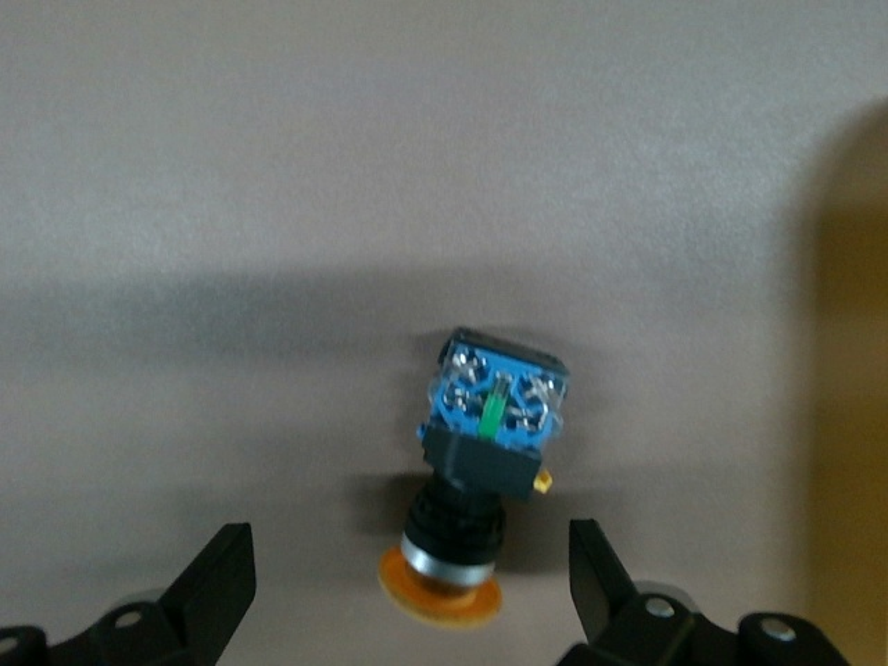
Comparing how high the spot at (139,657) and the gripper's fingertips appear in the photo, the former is lower.
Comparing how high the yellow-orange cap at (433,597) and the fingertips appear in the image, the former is lower.
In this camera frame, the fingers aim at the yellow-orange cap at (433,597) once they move down.
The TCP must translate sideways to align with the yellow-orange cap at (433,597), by 7 mm to the right.
